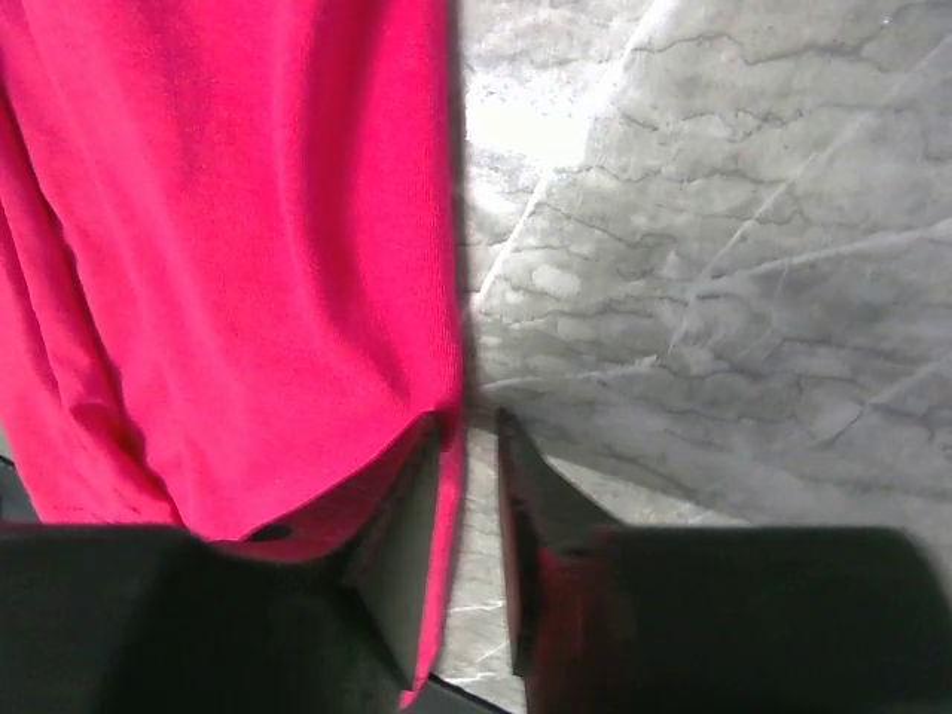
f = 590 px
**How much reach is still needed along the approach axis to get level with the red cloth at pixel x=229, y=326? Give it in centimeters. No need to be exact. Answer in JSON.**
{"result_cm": 2}

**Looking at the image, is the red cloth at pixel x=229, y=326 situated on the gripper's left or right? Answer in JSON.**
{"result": "left"}

